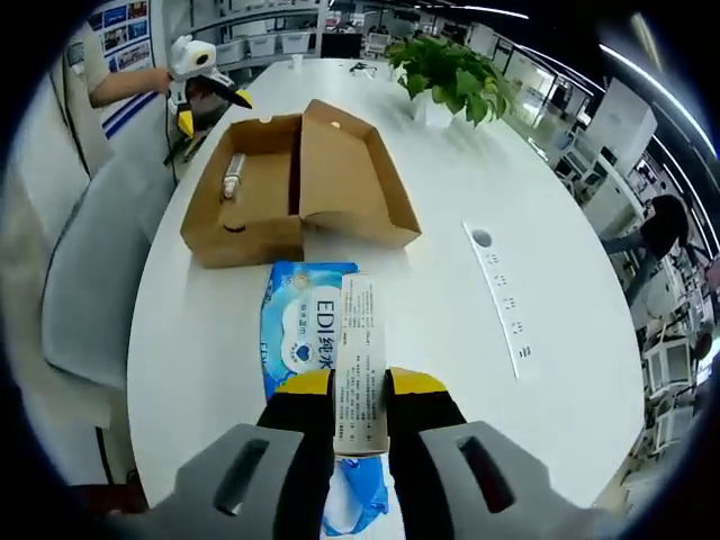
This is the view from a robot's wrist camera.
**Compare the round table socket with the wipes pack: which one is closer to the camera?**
the wipes pack

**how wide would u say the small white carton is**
0.025 m

